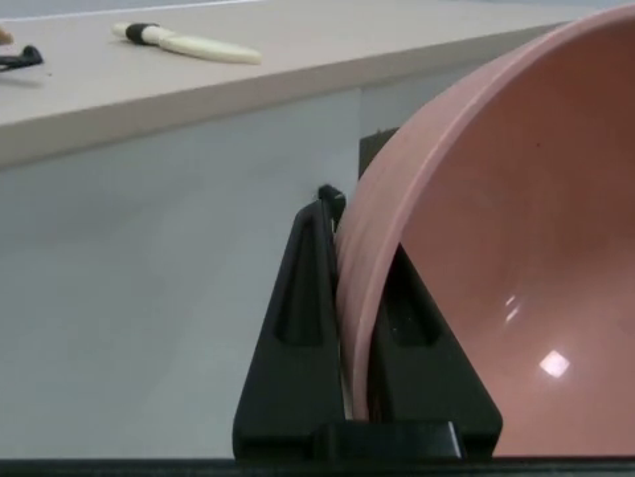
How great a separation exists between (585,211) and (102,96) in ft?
0.745

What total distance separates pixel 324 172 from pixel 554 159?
21.0 centimetres

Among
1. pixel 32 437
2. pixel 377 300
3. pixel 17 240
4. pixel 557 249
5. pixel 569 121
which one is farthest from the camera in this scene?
pixel 32 437

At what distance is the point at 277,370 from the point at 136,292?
0.225 metres

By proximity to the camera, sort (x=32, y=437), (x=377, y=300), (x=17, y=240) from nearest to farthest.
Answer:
(x=377, y=300), (x=17, y=240), (x=32, y=437)

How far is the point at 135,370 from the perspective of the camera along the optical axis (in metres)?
0.294

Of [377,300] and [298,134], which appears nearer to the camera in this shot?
[377,300]

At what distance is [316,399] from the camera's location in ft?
0.218

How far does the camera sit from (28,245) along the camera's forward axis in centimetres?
21.6

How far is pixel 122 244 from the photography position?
249 millimetres

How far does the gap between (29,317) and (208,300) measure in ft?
0.368

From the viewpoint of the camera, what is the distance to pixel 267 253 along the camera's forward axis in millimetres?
332

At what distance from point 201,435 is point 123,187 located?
240 millimetres

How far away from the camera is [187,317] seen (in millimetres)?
306

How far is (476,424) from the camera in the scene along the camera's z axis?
62 mm

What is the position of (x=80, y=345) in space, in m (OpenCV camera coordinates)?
(-0.145, 0.065, 0.259)

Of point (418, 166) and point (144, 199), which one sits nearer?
point (418, 166)

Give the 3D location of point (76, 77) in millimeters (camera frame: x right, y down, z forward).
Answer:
(-155, -104, 276)

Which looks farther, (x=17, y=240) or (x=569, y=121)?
(x=17, y=240)

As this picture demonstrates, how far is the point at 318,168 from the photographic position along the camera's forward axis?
12.95 inches

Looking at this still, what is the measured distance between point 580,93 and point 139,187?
211 millimetres

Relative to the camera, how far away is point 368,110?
334mm

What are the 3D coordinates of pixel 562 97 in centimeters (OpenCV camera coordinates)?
(6.7, -3.9, 11.9)
